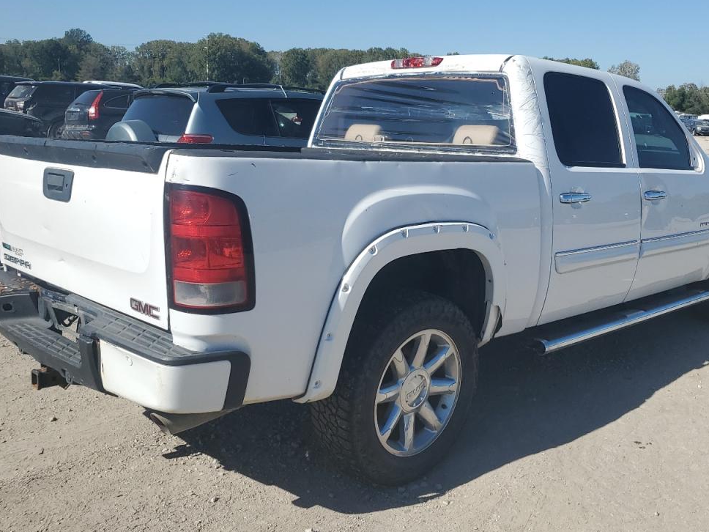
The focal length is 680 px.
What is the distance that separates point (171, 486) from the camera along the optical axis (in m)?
3.11

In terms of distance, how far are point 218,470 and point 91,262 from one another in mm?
1147

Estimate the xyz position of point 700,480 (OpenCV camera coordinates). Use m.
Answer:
(1.67, 1.03, 3.18)

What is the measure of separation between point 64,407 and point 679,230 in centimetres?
399

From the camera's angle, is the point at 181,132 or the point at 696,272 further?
the point at 181,132

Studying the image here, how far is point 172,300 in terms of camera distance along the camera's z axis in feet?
8.05

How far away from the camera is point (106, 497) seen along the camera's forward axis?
3011mm

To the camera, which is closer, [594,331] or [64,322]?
[64,322]

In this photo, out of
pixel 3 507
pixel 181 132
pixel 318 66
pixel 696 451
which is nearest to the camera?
pixel 3 507

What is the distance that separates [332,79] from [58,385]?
113 inches

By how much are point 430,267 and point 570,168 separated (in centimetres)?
99

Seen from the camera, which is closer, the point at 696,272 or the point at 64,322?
the point at 64,322

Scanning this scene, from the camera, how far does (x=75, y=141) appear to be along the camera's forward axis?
304 cm

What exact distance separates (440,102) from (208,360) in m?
2.41

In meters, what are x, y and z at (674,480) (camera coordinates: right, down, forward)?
(1.54, 1.03, 3.18)

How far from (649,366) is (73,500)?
365cm

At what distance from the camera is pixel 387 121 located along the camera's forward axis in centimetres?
437

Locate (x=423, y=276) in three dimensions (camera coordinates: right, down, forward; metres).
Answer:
(0.36, 0.05, 3.47)

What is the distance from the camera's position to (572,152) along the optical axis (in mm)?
3769

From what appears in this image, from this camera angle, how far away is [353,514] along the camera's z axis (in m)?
2.92

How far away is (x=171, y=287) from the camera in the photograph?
245 cm

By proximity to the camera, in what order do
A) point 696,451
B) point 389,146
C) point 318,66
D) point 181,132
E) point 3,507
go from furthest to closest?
point 318,66
point 181,132
point 389,146
point 696,451
point 3,507

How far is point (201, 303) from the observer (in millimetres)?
2407
